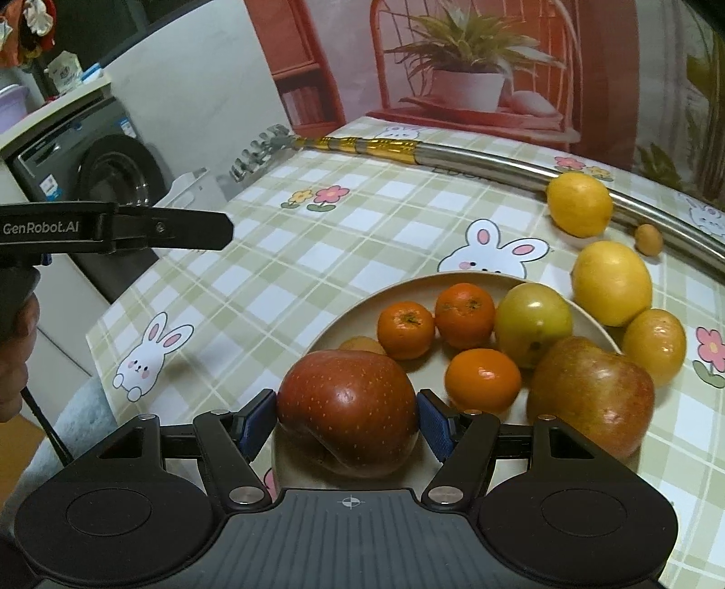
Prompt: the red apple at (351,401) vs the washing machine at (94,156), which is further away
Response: the washing machine

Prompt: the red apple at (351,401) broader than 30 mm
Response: yes

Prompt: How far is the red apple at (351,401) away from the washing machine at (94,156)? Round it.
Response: 133 cm

